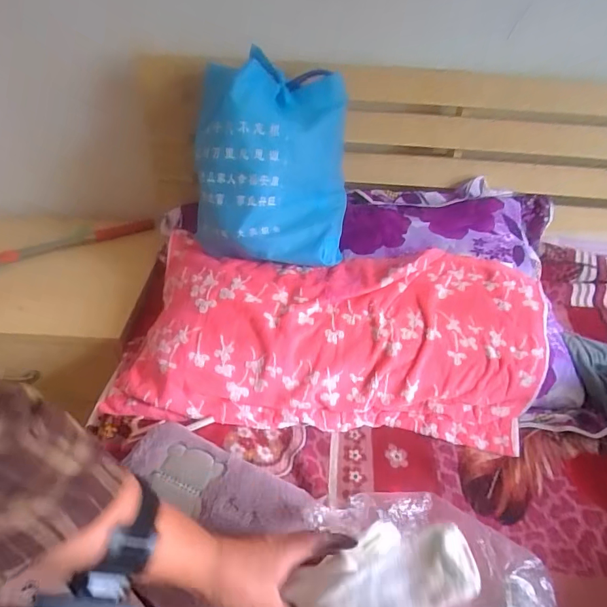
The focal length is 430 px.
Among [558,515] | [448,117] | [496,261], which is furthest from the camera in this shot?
[448,117]

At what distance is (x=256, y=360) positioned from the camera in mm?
675

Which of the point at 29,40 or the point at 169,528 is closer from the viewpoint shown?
the point at 169,528

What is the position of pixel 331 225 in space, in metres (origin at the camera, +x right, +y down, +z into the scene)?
(0.051, -0.142, 0.791)

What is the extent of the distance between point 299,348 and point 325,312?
7.3 centimetres

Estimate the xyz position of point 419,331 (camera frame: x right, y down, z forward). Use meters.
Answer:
(0.189, 0.045, 0.702)

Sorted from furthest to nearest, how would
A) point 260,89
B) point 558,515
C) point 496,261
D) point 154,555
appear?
point 496,261 > point 260,89 > point 558,515 > point 154,555

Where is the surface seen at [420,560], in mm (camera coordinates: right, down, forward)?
(98, 216, 363)

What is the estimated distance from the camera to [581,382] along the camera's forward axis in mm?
709

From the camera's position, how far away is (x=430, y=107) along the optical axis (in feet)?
2.857

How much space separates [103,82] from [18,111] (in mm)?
412

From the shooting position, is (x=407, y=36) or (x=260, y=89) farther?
(x=407, y=36)

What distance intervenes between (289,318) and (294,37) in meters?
0.473

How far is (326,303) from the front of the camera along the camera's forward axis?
2.327 feet

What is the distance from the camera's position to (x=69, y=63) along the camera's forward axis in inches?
37.71

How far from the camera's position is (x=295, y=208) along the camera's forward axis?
777 mm

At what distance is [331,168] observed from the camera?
833mm

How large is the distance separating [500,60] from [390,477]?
975 millimetres

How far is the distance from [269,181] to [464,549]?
58.6 centimetres

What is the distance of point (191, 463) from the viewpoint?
56.2 cm

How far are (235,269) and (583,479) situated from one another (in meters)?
0.623

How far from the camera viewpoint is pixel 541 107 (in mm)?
887

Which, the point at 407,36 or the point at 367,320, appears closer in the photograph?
the point at 367,320
